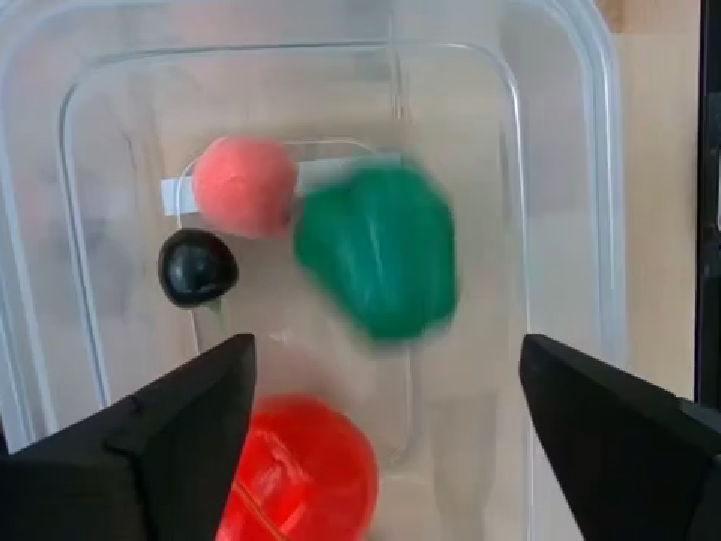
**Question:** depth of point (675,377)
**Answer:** Roughly 0.23 metres.

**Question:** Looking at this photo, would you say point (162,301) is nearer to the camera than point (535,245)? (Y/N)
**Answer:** Y

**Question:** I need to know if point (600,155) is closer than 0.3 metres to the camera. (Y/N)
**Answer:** Y

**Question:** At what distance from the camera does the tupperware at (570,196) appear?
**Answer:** Roughly 0.21 metres from the viewpoint.

